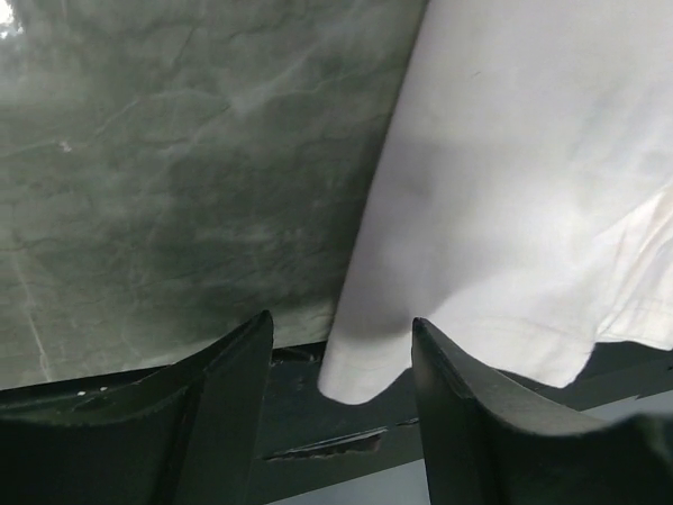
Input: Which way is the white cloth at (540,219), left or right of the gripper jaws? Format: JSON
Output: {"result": "right"}
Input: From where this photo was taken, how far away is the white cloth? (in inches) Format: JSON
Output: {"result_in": 6.4}
